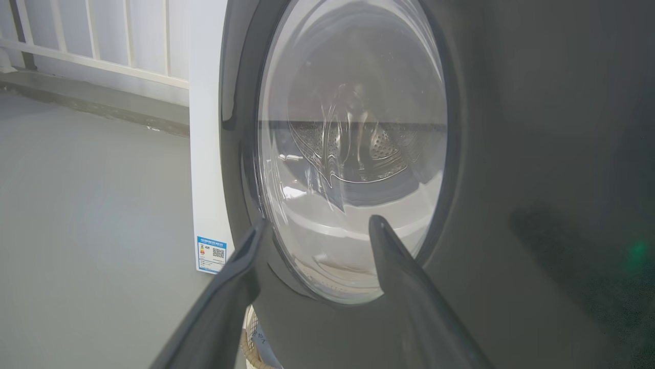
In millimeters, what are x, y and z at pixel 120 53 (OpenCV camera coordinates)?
(-900, -547, 1065)

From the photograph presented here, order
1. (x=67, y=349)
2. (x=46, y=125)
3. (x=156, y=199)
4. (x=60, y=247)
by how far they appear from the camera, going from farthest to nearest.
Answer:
(x=46, y=125) → (x=156, y=199) → (x=60, y=247) → (x=67, y=349)

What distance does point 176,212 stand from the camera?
2.459 ft

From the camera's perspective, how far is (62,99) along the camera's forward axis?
107.3cm

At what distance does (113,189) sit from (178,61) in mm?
630

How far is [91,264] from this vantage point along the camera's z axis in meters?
0.54

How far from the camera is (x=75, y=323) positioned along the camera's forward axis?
438 millimetres

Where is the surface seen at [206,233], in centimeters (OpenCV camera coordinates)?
(-25.2, 11.5, 52.9)

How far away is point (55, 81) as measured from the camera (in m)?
1.14

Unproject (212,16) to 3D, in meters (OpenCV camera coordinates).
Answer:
(-0.164, -0.232, 0.355)

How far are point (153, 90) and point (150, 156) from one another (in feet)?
1.46

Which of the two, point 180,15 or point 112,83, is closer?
point 180,15

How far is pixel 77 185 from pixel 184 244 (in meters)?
0.42

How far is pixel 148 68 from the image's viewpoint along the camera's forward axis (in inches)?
43.22

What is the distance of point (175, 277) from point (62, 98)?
3.722 ft

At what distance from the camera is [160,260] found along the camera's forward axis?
1.965 feet

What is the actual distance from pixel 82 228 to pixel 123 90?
0.91m

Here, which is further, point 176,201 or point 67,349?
point 176,201

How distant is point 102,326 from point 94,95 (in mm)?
1154

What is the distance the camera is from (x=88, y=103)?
1087mm

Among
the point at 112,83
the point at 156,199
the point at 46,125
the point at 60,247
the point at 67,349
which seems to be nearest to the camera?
the point at 67,349

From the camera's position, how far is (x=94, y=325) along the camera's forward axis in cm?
44.5

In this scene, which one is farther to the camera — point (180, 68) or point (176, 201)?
point (180, 68)
